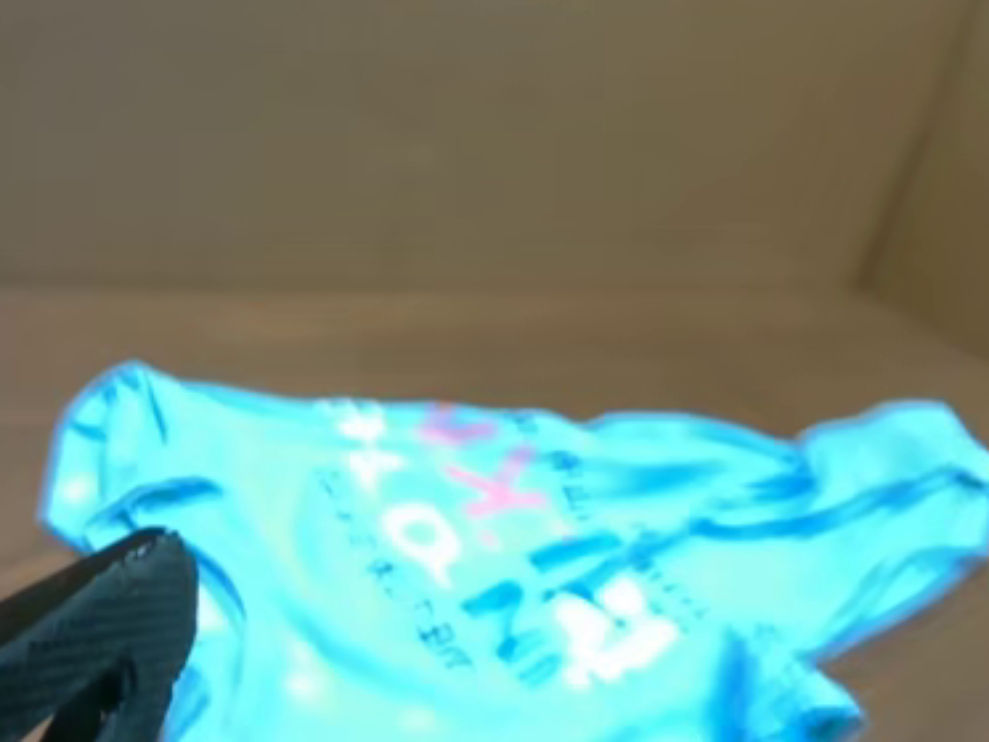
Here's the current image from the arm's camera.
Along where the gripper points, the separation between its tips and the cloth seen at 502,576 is 25.2 centimetres.
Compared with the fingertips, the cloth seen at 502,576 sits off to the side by 5.3 centimetres to the left.
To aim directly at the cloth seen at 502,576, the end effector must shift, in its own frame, down.
